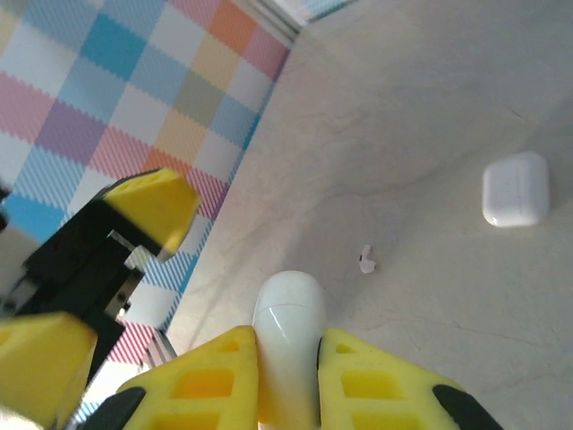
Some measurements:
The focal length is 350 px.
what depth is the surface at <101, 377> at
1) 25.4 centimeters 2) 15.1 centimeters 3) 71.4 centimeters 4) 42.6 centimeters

3

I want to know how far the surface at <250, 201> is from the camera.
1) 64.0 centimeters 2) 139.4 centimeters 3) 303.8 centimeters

1

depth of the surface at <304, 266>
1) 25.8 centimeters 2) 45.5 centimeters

2

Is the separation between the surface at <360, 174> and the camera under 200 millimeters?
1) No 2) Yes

1

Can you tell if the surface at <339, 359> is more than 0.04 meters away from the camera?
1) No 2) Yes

2

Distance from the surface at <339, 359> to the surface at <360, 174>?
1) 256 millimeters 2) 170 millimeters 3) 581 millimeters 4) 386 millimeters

4

